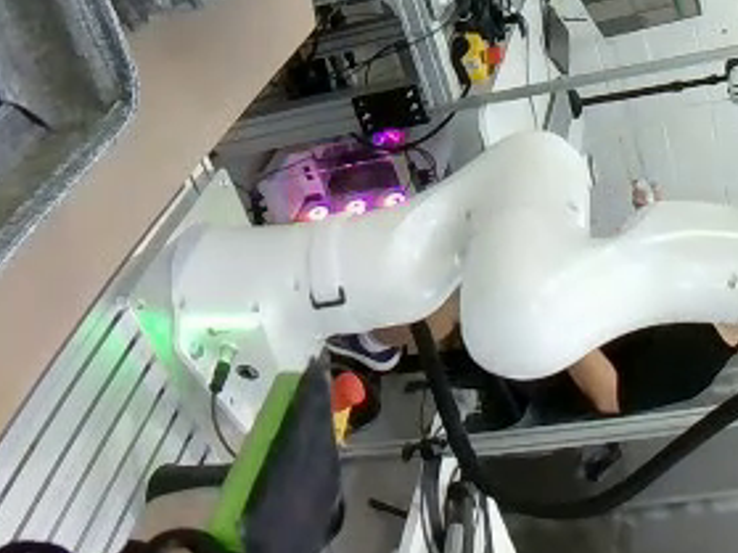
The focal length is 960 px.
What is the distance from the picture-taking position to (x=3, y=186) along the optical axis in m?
0.518

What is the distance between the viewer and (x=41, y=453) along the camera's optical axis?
73.8cm

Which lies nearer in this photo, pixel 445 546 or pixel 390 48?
pixel 445 546

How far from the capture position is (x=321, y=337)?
2.996ft

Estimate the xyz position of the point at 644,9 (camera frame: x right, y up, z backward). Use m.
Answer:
(0.849, 0.832, -2.825)

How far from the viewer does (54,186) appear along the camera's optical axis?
48.2 cm

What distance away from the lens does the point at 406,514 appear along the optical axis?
115.7 cm

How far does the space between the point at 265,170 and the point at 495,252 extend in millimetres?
1937

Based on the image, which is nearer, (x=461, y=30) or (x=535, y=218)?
(x=535, y=218)

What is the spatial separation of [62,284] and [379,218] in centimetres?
36.5

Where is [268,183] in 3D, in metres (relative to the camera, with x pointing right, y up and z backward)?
(-0.285, 0.254, -2.682)

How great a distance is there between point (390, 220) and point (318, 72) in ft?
4.685

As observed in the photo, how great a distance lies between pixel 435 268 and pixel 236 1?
296 mm

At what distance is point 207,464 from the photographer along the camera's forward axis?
37.27 inches

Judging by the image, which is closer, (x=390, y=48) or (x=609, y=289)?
(x=609, y=289)

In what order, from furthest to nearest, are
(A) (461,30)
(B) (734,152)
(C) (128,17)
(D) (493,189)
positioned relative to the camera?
1. (B) (734,152)
2. (A) (461,30)
3. (D) (493,189)
4. (C) (128,17)

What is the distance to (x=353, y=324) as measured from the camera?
2.906 feet

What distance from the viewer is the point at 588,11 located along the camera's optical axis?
113.60 inches

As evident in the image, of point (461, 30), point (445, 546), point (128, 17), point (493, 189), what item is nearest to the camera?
point (128, 17)

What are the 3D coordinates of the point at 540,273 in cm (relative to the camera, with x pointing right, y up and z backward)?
(13.8, 0.1, -76.6)

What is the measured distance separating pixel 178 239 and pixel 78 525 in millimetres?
307

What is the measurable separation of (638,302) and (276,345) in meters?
0.344

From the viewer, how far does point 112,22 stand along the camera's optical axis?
52.5 centimetres
